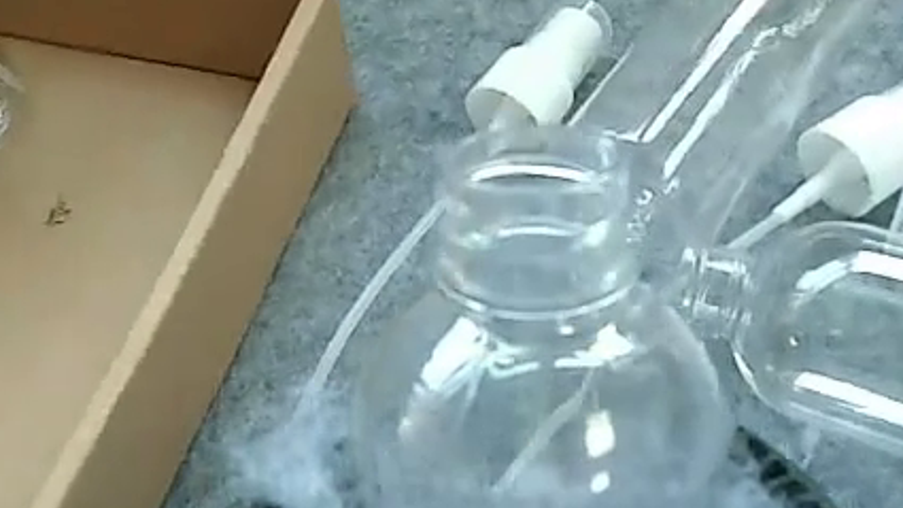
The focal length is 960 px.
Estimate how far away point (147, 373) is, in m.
0.197
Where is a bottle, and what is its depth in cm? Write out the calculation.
Pixel: (542, 430)
Endpoints: (364, 480), (708, 480)
Apparent size = 708 - 364 = 344 px
Real size ≈ 4.2 cm
Distance = focal length · real size / apparent size = 960 · 4.2 / 344 = 11.7 cm
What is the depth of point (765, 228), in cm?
23.0
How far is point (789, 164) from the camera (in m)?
0.238
